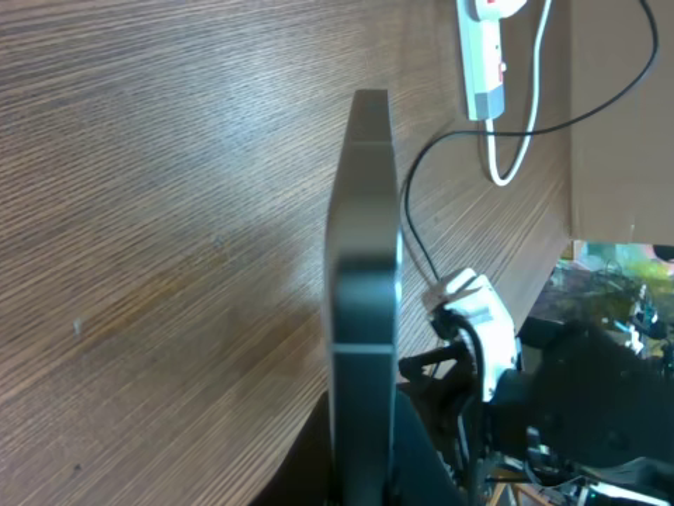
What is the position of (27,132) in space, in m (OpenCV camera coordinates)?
(-0.128, -0.050, 0.196)

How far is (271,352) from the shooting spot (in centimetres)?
31.3

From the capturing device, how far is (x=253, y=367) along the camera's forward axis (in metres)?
0.30

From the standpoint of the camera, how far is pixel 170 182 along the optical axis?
245 mm

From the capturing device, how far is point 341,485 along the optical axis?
0.218 ft

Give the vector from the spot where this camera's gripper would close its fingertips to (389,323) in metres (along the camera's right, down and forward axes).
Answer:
(0.001, -0.025, -0.039)

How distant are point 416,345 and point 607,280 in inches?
95.03

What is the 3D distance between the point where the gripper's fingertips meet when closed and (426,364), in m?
0.29

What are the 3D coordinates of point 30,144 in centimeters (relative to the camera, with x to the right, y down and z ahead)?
(-12.8, -4.5, 19.7)

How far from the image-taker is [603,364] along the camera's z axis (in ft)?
0.67

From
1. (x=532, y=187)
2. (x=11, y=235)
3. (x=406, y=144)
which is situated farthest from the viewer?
(x=532, y=187)

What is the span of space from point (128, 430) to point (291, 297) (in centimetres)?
12.6

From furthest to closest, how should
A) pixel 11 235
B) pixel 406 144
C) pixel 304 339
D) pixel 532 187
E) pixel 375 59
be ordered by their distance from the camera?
pixel 532 187
pixel 406 144
pixel 375 59
pixel 304 339
pixel 11 235

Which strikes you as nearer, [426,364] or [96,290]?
[96,290]

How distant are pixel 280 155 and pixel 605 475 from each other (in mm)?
249

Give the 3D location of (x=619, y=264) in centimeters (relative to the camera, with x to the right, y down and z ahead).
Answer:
(153.3, 6.5, 235.6)

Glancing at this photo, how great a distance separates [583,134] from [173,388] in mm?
841

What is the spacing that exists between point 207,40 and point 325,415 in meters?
0.23

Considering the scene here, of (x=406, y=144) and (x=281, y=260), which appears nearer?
(x=281, y=260)

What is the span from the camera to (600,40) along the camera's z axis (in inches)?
28.72

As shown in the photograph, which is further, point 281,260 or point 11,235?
point 281,260

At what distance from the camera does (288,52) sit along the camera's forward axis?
0.966ft

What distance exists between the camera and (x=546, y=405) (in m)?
0.21

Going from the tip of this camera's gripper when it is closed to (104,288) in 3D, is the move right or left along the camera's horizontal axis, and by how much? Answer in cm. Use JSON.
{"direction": "left", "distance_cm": 11.7}

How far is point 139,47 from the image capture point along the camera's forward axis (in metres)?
0.23

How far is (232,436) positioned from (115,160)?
7.14 inches

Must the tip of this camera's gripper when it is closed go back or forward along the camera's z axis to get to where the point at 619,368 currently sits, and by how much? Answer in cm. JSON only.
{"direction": "forward", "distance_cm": 10.4}
